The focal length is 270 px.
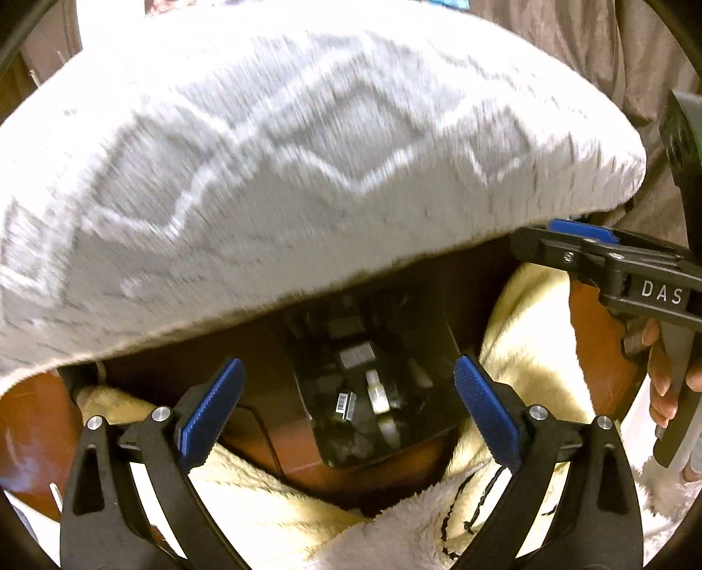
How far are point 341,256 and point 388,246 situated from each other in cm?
3.7

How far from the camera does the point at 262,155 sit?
0.102 meters

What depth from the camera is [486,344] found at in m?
0.479

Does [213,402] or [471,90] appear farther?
[471,90]

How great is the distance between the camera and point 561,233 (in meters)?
0.111

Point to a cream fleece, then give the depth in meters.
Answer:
(526,329), 0.393 meters

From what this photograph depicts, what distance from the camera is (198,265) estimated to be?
0.126 meters

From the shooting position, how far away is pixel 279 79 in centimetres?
8.7

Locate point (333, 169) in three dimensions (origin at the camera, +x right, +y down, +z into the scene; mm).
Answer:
(-9, -54, 121)

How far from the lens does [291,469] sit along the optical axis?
38.8 centimetres

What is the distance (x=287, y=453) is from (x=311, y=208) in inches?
17.38

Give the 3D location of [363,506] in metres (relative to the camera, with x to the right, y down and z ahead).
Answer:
(0.021, 0.409, 0.368)

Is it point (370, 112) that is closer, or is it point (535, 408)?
point (535, 408)

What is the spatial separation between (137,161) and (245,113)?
0.168 feet

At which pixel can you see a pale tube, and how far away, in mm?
[377,394], 450 mm

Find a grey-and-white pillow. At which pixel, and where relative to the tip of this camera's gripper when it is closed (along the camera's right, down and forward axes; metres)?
(306, 153), offset (-0.020, -0.092, -0.020)

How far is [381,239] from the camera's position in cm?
18.1

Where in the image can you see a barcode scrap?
(343, 400)

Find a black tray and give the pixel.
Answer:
(438, 350)

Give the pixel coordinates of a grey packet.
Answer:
(358, 355)

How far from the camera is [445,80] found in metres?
0.109

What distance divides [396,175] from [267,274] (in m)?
0.096

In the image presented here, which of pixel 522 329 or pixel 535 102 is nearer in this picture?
pixel 535 102
